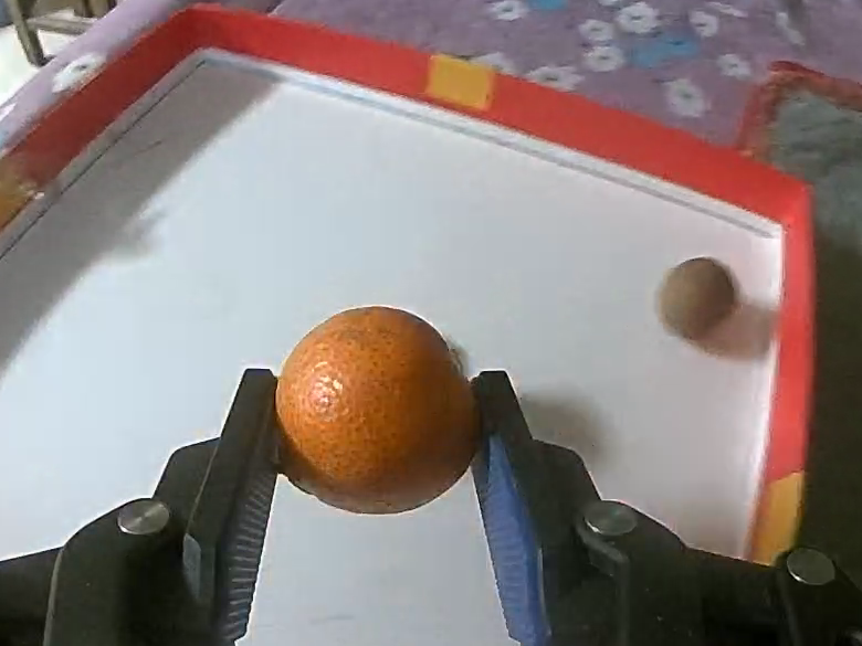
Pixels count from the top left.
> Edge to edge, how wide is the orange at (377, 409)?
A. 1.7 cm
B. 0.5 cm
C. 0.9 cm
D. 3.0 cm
D.
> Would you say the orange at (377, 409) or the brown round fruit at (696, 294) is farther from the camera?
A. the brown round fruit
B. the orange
A.
